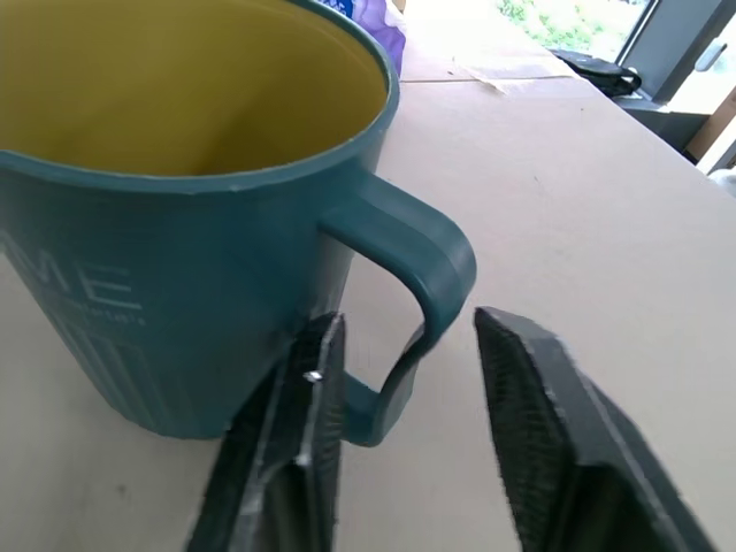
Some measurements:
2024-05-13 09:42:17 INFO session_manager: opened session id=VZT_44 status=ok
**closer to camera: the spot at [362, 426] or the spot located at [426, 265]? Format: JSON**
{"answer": "spot located at [426, 265]"}

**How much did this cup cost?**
I can't tell the price of the cup from the photo.

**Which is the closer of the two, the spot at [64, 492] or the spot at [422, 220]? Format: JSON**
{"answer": "spot at [422, 220]"}

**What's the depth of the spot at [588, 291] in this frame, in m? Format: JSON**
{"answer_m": 0.208}

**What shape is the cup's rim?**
Round

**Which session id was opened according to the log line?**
VZT_44

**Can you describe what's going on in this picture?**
A teal cup with a yellow inside stands on a pale tabletop, with two dark gripper fingers reaching in near its handle. Something purple is partly visible behind the cup. In the background, a dark item lies near a bright window with greenery outside.

